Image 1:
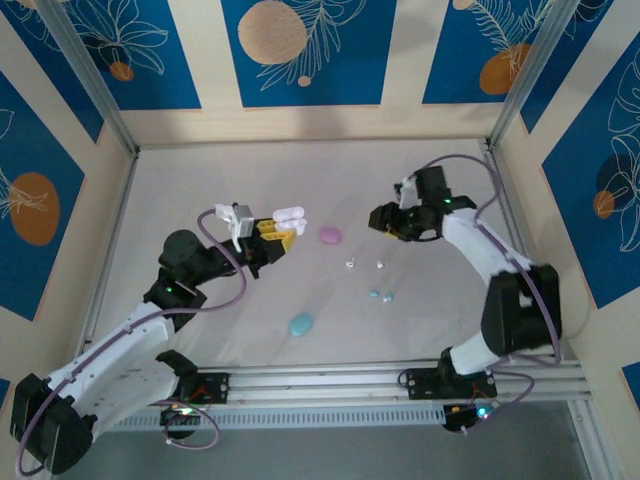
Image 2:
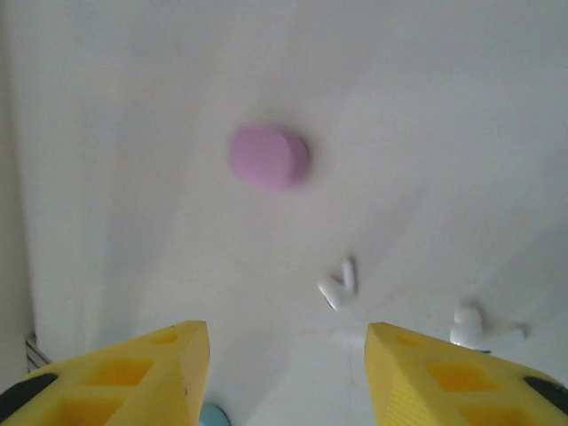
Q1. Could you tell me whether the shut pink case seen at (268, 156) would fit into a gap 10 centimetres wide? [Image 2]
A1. Yes.

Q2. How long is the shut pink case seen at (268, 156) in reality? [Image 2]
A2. Tip to tip, the shut pink case seen at (268, 156) measures about 6.1 centimetres.

